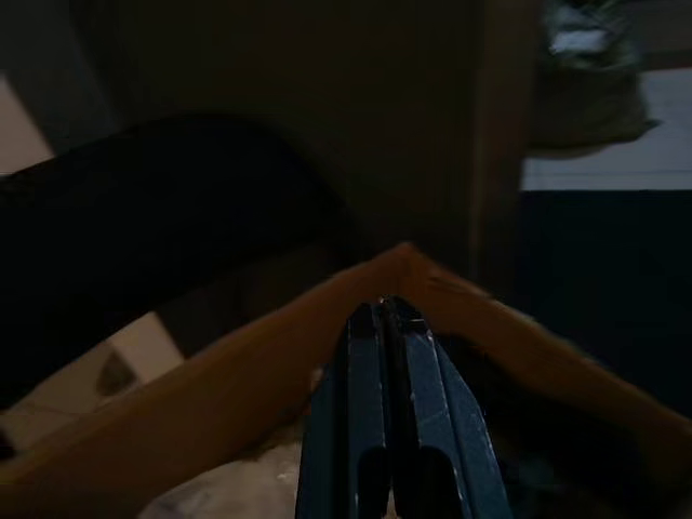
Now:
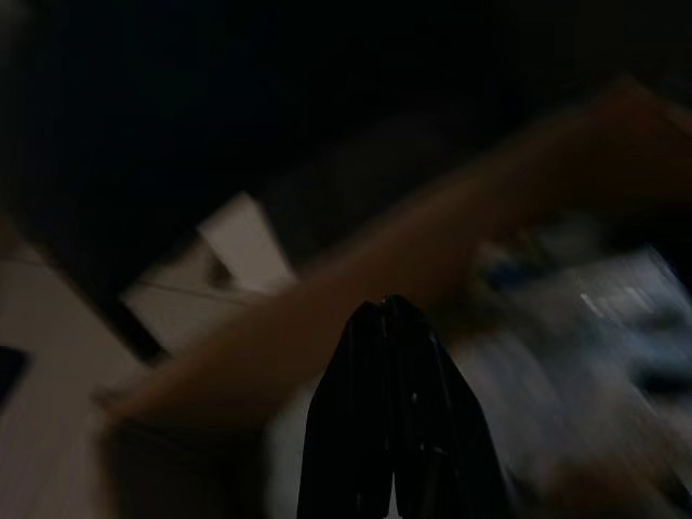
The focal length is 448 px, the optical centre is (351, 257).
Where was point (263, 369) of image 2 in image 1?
[112, 466]
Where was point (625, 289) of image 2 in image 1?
hidden
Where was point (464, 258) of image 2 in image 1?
[295, 380]
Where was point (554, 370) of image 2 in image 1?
hidden
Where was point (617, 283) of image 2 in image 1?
hidden
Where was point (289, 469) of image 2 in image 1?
out of view
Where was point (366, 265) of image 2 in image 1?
[197, 383]
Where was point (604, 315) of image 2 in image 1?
hidden
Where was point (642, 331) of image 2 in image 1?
hidden
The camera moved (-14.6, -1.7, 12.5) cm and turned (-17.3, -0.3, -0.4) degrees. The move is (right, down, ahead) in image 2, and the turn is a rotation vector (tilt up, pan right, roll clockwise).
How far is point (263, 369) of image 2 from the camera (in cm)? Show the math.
In image 1: (112, 466)
Lens distortion: small
Without the rotation = (112, 466) rotated by (17.3, 0.3, 0.4) degrees = (134, 316)
Parallax in x = 134 - 263 = -129 px
Pixels from centre = 134 - 351 = -217 px
Depth = (focal length * move right - pixels from centre * move ahead) / parallax = (448 * (-14.6) - (-217) * 12.5) / (-129) = (-6540.8 - (-2712.5)) / (-129) = -3828.3 / (-129) = 29.7 cm
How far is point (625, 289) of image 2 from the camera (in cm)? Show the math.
In image 1: hidden, so can't triangulate
Depth by eye ≈ 30.0 cm
